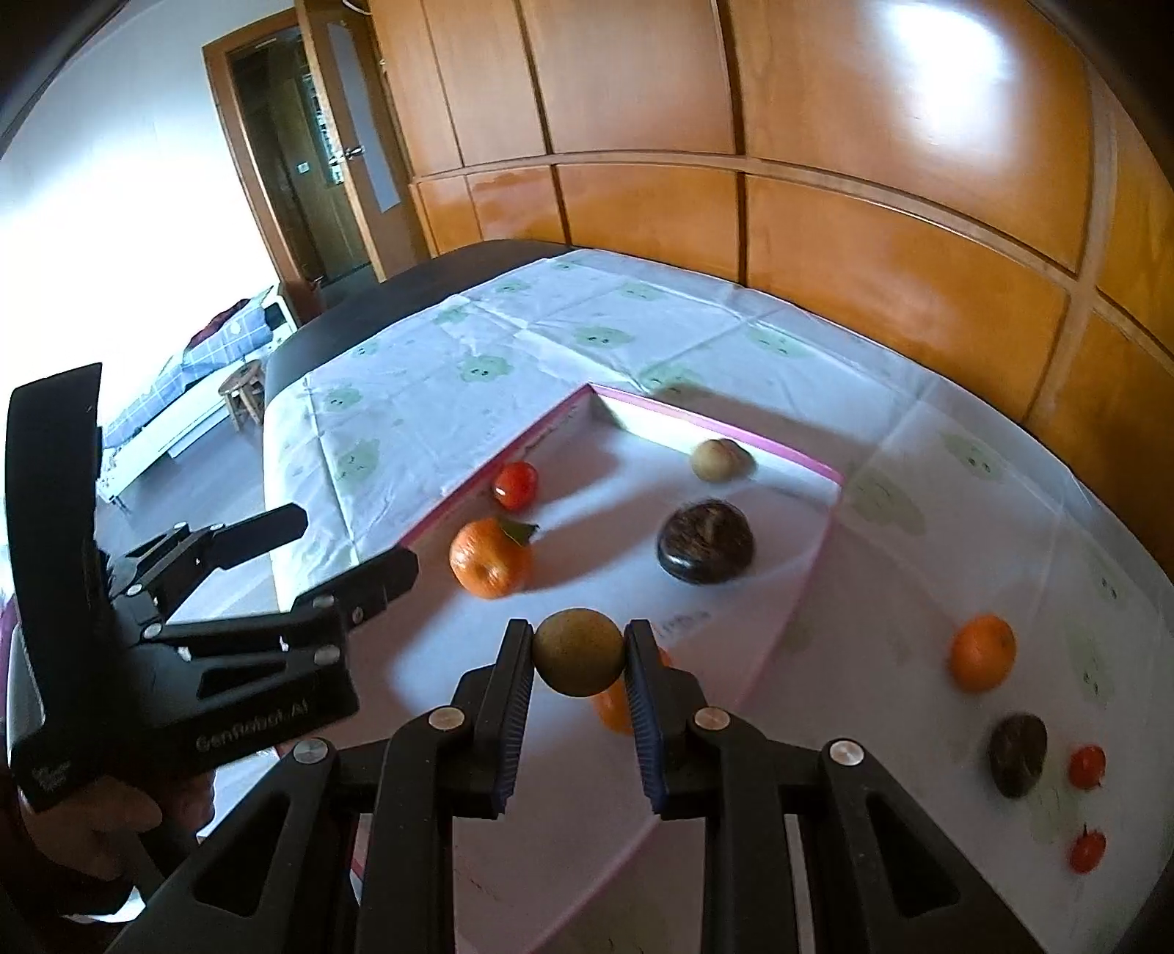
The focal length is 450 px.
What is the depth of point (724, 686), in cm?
18.6
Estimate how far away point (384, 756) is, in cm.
6.6
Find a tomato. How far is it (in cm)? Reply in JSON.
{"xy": [516, 485], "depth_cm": 26.2}
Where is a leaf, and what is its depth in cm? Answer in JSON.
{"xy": [520, 532], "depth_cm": 21.5}
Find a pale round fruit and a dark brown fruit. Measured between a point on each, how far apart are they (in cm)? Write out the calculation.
Pale round fruit: pixel (720, 461), depth ≈ 25.2 cm
Dark brown fruit: pixel (706, 551), depth ≈ 20.7 cm
Offset in the image plane ≈ 5.3 cm
Depth offset = 25.2 − 20.7 = 4.5 cm
Total distance = √(offset in the image plane² + depth offset²) = √(5.3² + 4.5²) = 7.0 cm
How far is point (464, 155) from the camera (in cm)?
76.7
